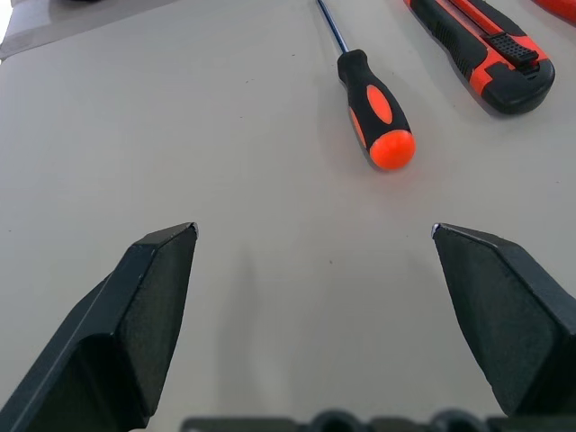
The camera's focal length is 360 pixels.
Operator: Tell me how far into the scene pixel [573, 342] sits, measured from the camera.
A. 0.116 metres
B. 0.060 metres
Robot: B
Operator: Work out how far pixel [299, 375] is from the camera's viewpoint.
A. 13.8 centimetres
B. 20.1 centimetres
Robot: A
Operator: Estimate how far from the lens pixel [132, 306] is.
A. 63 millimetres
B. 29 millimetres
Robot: A
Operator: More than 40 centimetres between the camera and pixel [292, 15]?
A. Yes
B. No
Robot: B
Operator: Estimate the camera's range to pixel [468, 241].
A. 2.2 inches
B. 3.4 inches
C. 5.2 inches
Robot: B
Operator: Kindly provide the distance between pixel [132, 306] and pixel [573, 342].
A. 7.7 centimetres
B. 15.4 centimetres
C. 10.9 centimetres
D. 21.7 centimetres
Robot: A
